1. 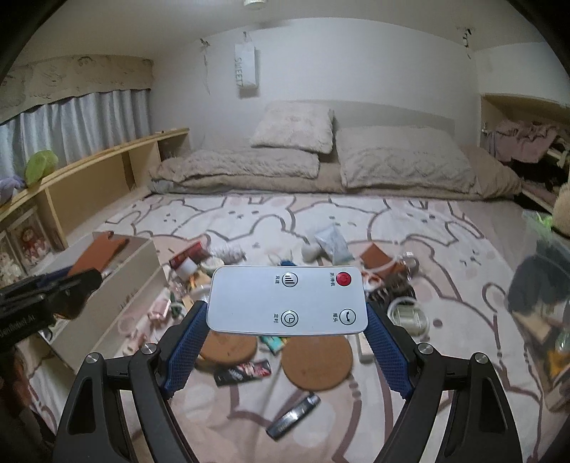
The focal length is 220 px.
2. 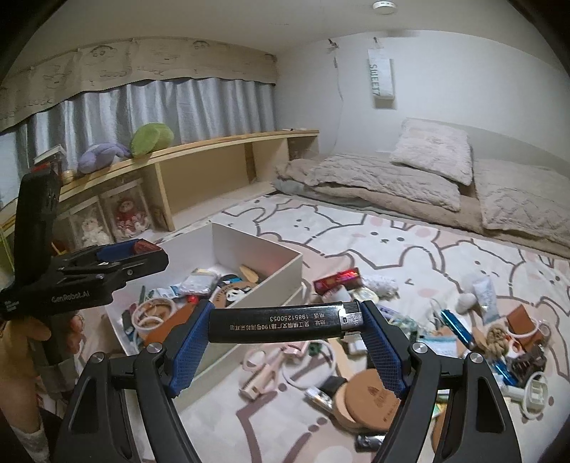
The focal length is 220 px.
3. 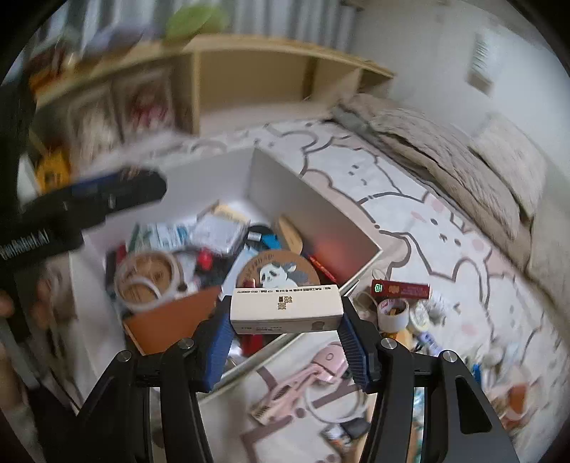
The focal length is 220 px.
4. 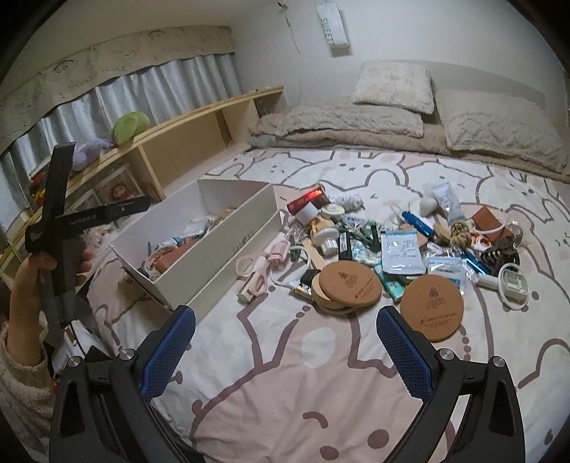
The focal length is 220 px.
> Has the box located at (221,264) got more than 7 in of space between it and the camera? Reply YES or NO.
YES.
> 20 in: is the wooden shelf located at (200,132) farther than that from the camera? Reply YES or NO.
YES.
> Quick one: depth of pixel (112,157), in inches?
Estimated at 20.6 in.
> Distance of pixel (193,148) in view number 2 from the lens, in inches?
Approximately 26.6 in.
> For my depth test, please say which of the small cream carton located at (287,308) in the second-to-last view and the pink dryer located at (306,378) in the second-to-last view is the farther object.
The pink dryer is farther.
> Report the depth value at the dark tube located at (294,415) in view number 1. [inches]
Close to 8.2 in.
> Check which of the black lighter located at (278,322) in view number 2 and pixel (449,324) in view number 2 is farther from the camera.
It would be pixel (449,324) in view number 2.
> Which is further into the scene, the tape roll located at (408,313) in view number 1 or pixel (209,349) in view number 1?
It would be the tape roll located at (408,313) in view number 1.
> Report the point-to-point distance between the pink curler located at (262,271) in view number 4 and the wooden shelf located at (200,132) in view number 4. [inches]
That's roughly 42.0 in.
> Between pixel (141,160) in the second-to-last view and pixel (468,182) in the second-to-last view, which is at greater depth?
That would be pixel (468,182) in the second-to-last view.
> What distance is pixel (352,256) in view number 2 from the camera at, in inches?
Its depth is about 21.9 in.
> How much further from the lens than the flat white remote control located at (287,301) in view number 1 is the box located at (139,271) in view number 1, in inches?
By about 9.8 in.
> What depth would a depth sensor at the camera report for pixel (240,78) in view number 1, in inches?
That's 36.9 in.
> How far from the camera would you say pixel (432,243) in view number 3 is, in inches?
About 17.0 in from the camera.
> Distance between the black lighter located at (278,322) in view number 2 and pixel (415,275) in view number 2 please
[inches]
Looks like 17.8 in.
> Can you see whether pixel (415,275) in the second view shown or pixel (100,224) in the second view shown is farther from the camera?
Pixel (100,224) in the second view shown is more distant.
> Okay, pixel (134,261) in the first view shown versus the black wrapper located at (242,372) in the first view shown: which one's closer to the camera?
The black wrapper located at (242,372) in the first view shown is nearer.
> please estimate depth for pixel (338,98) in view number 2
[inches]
It's about 43.0 in away.
